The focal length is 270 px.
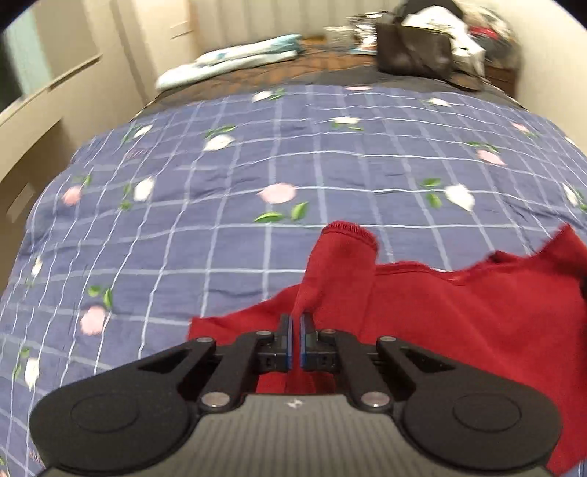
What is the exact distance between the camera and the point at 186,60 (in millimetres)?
1446

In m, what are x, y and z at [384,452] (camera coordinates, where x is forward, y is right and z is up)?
(0.041, 0.017, -0.039)

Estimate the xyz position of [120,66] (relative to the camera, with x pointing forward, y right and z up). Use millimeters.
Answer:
(1096, -1073, 1155)

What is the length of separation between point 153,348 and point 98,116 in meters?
1.457

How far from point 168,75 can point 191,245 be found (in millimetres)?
1097

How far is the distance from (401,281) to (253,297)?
145 millimetres

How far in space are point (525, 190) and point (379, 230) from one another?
0.285m

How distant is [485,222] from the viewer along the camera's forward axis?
0.962 ft

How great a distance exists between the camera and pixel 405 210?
1.059 feet

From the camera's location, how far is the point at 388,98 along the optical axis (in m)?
0.506

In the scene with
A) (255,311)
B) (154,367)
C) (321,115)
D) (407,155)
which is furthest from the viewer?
(321,115)

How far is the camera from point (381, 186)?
0.351 meters

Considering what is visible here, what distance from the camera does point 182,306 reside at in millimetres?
274

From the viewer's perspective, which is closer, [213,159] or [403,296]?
[403,296]

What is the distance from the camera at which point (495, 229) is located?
0.934 feet

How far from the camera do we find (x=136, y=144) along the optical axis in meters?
0.506

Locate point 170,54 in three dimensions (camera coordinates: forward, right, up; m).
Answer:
(1.390, -0.893, 1.428)

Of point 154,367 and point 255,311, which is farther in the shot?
point 255,311

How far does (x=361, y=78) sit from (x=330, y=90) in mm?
287

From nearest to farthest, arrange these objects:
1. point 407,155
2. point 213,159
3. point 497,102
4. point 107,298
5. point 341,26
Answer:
point 107,298, point 407,155, point 213,159, point 497,102, point 341,26

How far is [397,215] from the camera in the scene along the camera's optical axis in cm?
32.1

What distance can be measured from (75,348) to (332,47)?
152.2cm

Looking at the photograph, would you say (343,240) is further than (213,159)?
No
